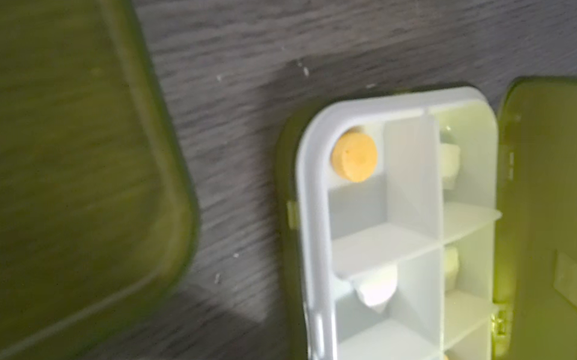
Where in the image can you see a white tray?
(386, 268)

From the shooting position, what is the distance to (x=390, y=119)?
8.4 centimetres

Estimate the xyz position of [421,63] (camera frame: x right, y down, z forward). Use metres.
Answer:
(0.037, -0.030, 0.112)

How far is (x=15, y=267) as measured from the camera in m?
0.065

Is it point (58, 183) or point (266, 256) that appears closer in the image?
point (58, 183)

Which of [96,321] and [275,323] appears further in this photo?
[275,323]

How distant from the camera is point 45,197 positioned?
65mm

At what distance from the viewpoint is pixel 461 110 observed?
0.098 metres

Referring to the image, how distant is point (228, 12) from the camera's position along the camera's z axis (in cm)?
7.9

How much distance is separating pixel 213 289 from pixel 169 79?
0.042 metres

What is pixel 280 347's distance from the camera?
0.330ft

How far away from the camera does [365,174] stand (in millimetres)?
91

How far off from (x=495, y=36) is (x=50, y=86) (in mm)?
129

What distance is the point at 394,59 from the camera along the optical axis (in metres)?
0.106

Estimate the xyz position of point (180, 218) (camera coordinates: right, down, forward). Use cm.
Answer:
(-2.1, 0.7, 8.0)

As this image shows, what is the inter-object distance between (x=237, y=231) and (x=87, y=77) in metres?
0.041

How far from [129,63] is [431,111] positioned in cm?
6.2
